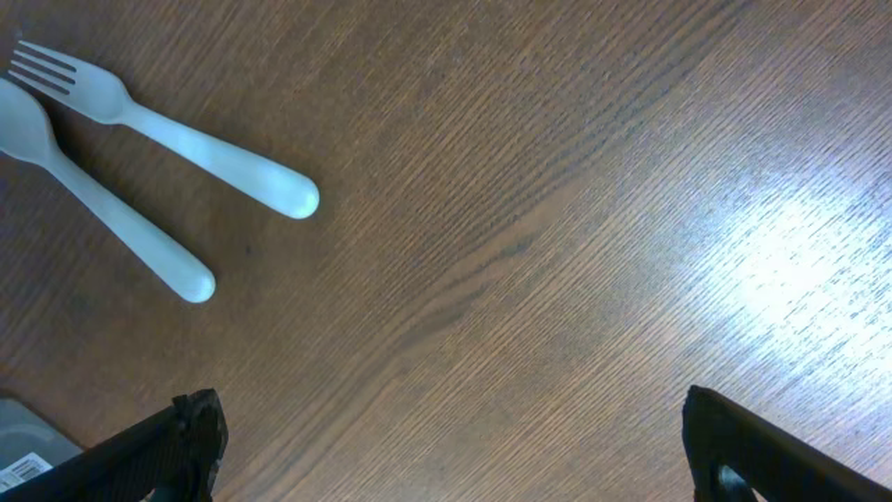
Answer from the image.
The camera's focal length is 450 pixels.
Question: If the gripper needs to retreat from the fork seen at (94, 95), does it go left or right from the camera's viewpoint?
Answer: Right

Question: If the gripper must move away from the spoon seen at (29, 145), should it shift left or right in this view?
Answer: Right

